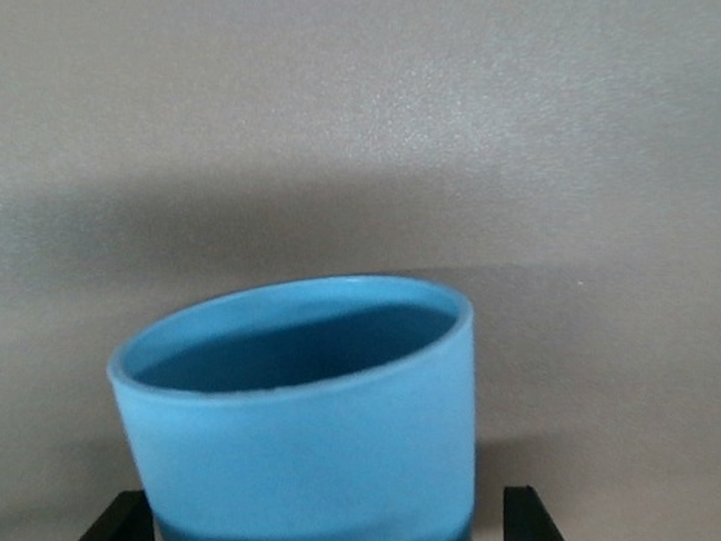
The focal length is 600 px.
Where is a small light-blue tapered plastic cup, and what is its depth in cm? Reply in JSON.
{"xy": [298, 415], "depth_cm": 10.3}
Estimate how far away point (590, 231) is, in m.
0.16
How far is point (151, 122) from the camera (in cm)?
15.4
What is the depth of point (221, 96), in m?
0.15
